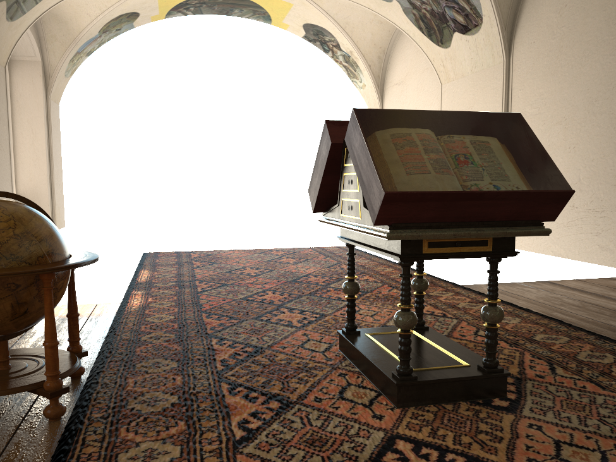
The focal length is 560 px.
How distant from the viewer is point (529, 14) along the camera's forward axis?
11.9 metres

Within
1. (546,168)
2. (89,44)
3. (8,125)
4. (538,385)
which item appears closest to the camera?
(546,168)

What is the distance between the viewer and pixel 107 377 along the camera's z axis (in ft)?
13.8

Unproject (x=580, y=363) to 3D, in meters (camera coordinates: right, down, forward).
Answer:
(2.20, 1.07, 4.49)

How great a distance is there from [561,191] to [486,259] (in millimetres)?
646

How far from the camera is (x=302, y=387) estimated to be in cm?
399

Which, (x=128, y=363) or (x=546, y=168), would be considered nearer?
(x=546, y=168)

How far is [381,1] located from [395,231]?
13563 millimetres

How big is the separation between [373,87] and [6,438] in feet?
60.3

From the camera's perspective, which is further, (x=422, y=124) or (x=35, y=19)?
(x=35, y=19)

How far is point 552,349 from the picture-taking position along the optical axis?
487 cm

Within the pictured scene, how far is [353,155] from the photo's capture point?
3.70m

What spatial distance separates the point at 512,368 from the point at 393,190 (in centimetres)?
209

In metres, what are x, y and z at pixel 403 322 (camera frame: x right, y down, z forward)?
(0.61, 0.59, 3.58)

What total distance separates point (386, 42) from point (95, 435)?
1792cm

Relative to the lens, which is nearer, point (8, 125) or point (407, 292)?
point (407, 292)

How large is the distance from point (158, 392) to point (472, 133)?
9.15 feet

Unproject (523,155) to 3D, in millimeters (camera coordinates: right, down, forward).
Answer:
(1394, -486, 3636)

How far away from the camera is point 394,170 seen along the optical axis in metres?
3.33

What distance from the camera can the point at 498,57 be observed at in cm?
1283

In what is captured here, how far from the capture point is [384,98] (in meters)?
20.1

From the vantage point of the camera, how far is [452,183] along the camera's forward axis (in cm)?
333

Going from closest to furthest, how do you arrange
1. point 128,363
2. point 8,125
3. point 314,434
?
point 314,434
point 128,363
point 8,125
